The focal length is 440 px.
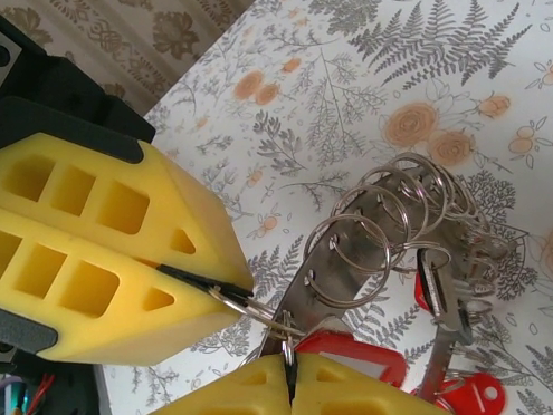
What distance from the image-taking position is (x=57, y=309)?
90 millimetres

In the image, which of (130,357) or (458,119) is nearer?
(130,357)

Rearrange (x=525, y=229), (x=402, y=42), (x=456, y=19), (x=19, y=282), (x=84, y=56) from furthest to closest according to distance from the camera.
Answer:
(x=84, y=56) > (x=402, y=42) > (x=456, y=19) > (x=525, y=229) > (x=19, y=282)

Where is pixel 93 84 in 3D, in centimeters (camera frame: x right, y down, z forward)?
(-6.2, -4.2, 14.8)

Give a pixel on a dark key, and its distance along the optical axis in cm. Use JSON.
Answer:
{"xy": [193, 274], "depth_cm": 9.2}

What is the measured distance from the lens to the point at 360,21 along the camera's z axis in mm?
418

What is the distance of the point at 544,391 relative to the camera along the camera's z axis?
0.634 feet

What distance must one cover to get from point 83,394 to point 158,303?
33.0cm

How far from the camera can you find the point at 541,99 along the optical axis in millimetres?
267

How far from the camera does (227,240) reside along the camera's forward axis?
0.10 metres

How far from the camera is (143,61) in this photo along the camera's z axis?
632 mm

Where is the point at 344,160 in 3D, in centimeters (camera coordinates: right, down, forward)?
(5.3, -3.7, 33.8)

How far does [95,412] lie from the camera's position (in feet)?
1.16

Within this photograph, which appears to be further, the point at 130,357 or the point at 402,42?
the point at 402,42

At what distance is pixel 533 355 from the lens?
0.665 feet

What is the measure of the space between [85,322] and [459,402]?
0.19m

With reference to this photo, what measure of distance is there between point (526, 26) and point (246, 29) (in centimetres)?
34.0

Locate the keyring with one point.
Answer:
(440,329)

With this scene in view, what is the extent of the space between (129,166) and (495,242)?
0.20 meters
